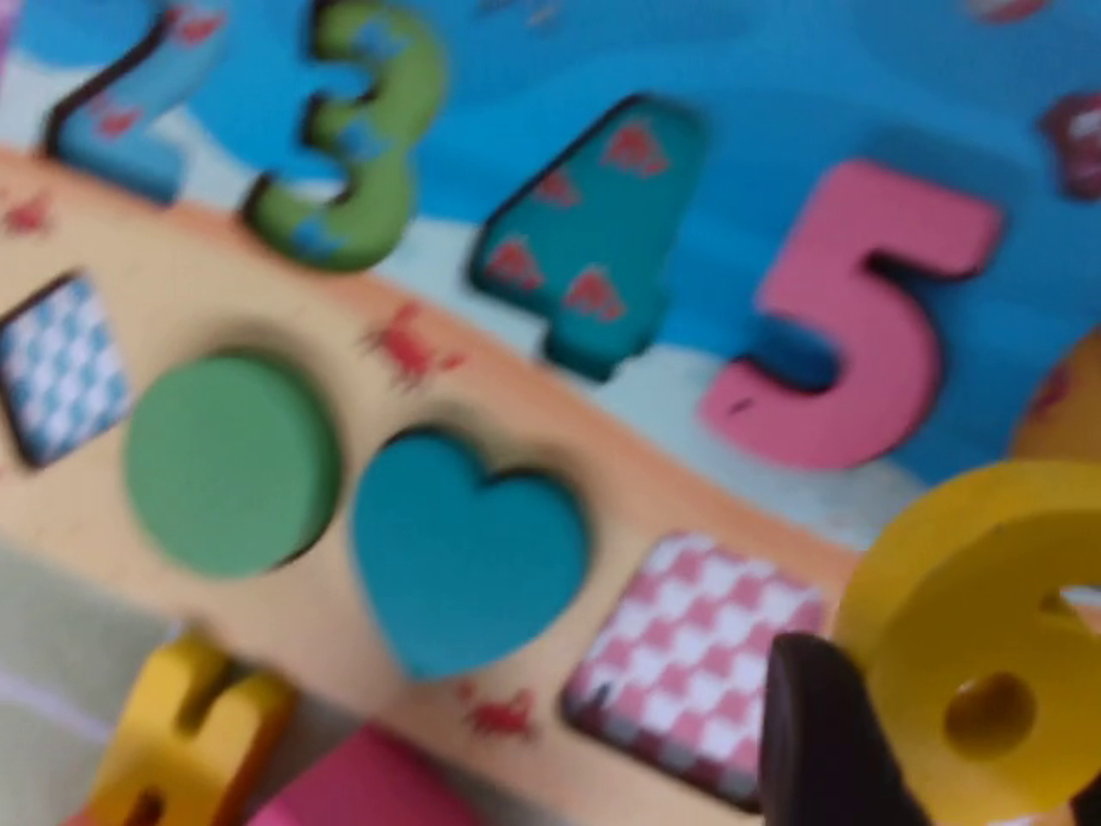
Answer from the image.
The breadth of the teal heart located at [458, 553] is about 3.3 cm.
